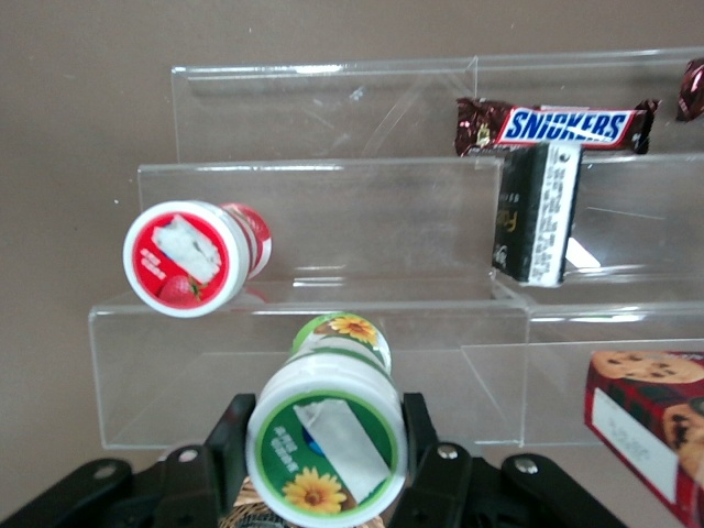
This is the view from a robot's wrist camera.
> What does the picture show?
A robot gripper is at a green-and-white container in front of clear tiered shelves holding a Snickers bar, a red-and-white container and small boxes.
> Say the depth of the surface at (x=67, y=34). A rough figure will do.
About 34 centimeters.
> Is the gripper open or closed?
Open, around a container
> what is distance of the surface at (x=130, y=328) to the camera
A rough figure will do.
About 22 centimeters.
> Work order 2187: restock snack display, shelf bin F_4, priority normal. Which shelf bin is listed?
The shelf bin listed is F_4.
> Find the depth of the surface at (x=128, y=53). A rough figure will do.
About 34 centimeters.
> What is the depth value of the green gum at (x=327, y=439)? A rough figure will do.
About 13 centimeters.
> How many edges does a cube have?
A cube has 12 edges.
